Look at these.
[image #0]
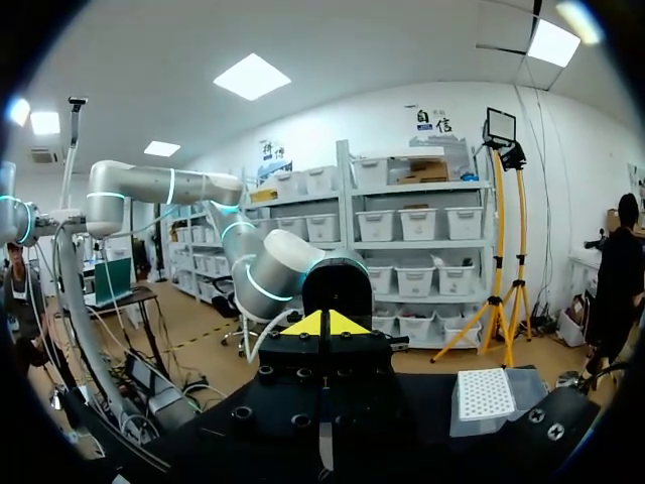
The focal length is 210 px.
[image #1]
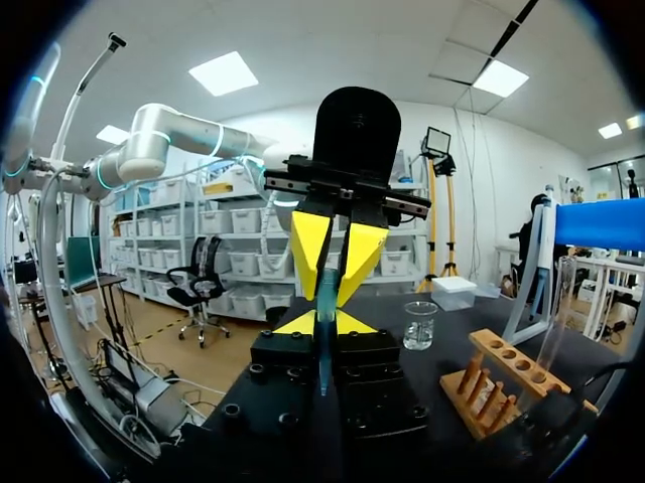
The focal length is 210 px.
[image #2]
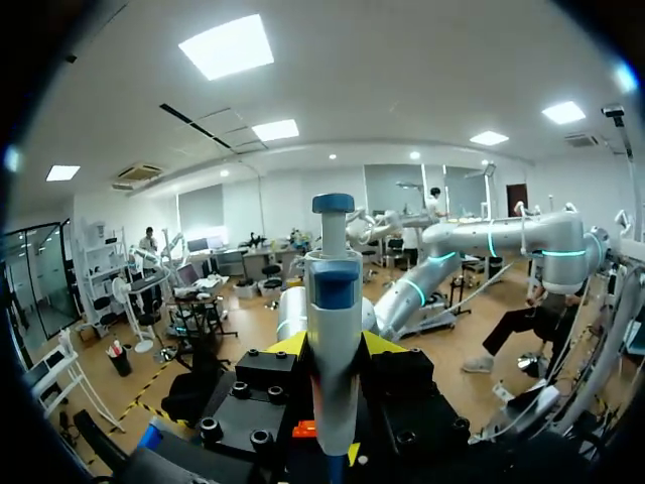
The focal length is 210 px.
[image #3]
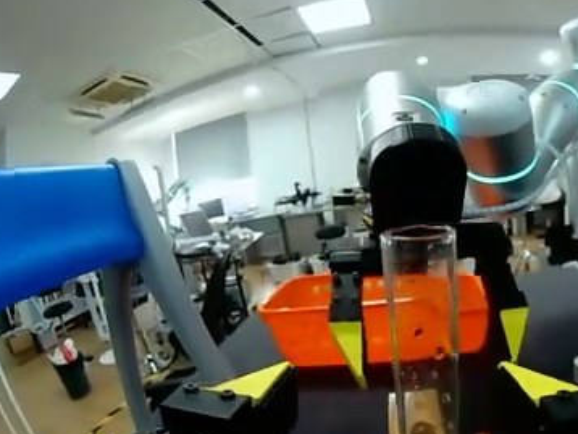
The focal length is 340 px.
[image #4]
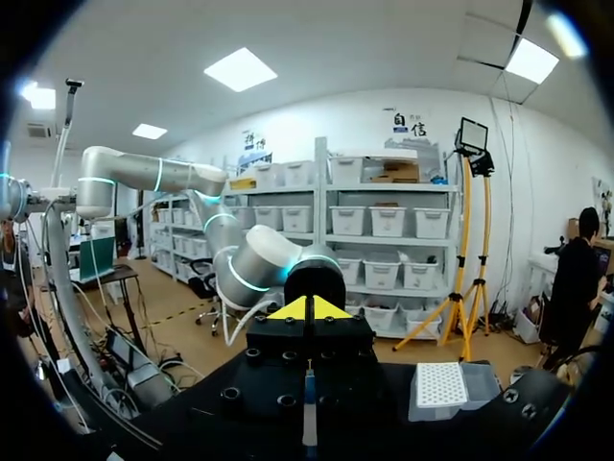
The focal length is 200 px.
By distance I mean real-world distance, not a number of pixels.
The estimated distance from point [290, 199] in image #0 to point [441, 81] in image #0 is 210 cm.
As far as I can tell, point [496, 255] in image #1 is 213 cm from the camera.
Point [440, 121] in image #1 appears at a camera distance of 219 cm.
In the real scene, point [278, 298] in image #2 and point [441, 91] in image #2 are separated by 377 cm, point to point.
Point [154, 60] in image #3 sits 320 cm from the camera.
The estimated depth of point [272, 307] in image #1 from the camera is 186 cm.
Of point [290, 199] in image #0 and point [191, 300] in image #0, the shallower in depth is point [290, 199] in image #0.
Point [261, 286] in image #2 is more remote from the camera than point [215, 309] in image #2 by 131 cm.
